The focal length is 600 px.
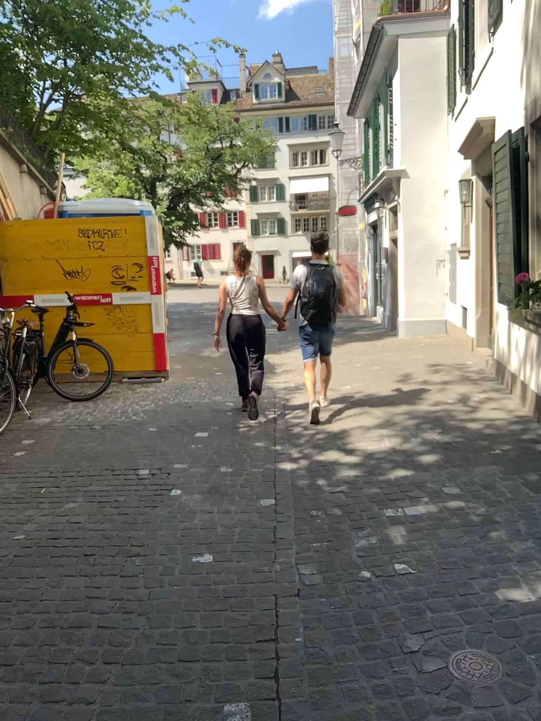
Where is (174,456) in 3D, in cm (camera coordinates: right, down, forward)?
(-75, 76, 469)

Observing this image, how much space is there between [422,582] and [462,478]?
1292mm

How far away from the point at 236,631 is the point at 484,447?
2592mm

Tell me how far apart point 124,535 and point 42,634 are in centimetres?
90

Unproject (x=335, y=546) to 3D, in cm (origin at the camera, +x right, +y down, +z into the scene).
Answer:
(33, 97, 311)

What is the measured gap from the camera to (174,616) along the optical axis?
2545 mm

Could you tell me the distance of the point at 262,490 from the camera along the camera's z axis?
397 centimetres

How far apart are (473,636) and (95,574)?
5.64 ft

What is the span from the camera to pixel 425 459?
14.1 ft

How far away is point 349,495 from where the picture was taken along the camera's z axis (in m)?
3.77

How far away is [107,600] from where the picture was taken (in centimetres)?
268

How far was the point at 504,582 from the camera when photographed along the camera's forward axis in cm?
262

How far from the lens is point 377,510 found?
3518 millimetres

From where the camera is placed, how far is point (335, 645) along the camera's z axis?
231 centimetres

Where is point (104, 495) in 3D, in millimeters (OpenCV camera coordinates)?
(-1076, 884, 3889)

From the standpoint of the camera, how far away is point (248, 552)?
311 centimetres
